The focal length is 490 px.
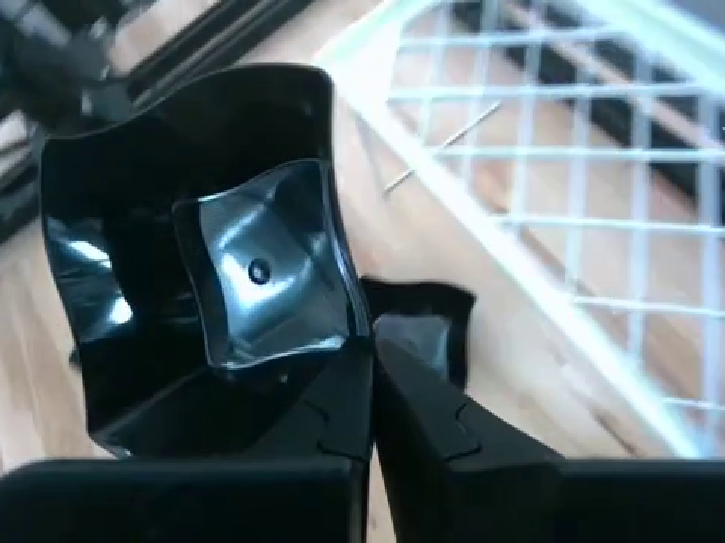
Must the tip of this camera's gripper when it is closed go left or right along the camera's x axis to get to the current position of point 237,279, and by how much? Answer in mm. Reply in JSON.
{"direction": "left", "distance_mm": 36}

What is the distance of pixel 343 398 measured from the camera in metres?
0.075

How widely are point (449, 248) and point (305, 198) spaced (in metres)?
0.275

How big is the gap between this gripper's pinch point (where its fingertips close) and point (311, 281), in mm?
27

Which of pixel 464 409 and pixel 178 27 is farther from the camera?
pixel 178 27

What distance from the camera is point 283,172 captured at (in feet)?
0.406

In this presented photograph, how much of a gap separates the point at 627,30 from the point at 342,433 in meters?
0.262

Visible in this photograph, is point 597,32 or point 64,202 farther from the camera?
point 597,32

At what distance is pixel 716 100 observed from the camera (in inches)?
8.88

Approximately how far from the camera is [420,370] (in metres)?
0.088

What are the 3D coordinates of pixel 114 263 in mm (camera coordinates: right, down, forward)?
(-71, -2, 135)

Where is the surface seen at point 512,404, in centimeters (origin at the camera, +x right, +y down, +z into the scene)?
(10.0, 9.0, 34.0)

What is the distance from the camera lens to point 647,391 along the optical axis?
0.192 m

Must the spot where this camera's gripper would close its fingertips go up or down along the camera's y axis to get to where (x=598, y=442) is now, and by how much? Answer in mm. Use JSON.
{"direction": "down", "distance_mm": 90}

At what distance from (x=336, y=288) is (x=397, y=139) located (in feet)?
0.491

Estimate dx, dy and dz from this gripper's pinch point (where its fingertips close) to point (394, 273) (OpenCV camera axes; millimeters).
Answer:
(23, -17, 278)

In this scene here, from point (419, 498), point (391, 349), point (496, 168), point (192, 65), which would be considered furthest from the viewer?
point (192, 65)

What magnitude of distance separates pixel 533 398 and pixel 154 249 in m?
0.282

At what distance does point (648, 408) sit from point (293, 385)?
5.52 inches

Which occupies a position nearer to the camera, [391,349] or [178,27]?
[391,349]

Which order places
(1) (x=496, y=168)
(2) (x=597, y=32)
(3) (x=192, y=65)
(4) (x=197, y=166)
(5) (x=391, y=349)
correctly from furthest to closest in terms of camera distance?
(3) (x=192, y=65) → (1) (x=496, y=168) → (2) (x=597, y=32) → (4) (x=197, y=166) → (5) (x=391, y=349)

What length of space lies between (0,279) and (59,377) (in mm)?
144

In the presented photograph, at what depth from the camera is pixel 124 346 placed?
13.3 cm

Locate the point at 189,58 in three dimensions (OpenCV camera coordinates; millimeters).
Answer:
(-180, -222, 497)

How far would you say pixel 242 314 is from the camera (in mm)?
132

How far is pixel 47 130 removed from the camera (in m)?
0.469

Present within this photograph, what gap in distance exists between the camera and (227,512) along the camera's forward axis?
35mm
